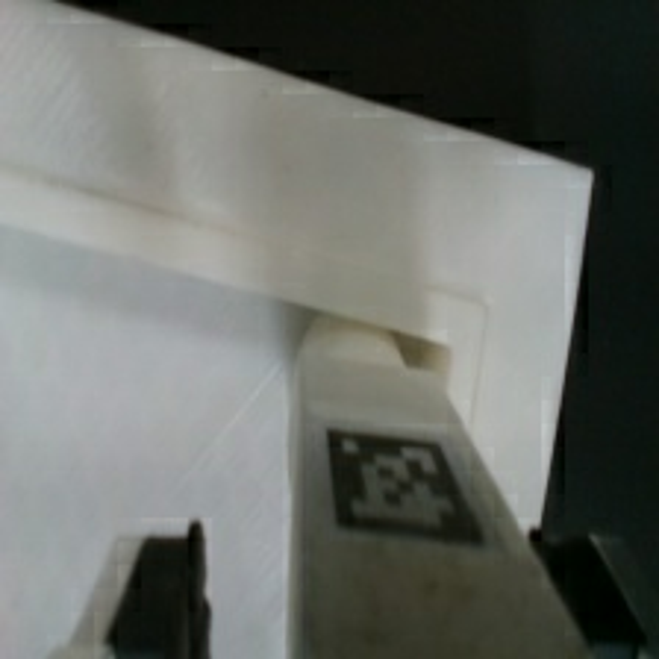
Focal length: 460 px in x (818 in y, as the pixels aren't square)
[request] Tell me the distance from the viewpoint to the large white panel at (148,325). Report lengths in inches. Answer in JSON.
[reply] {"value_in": 5.1}
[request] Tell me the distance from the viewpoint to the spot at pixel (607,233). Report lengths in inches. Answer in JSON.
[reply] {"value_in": 5.3}
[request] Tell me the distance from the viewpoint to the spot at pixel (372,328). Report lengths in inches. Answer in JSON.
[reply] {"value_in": 4.4}
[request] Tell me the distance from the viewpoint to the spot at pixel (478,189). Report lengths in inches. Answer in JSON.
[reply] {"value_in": 4.1}
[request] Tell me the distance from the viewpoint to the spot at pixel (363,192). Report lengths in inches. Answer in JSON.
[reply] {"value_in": 4.0}
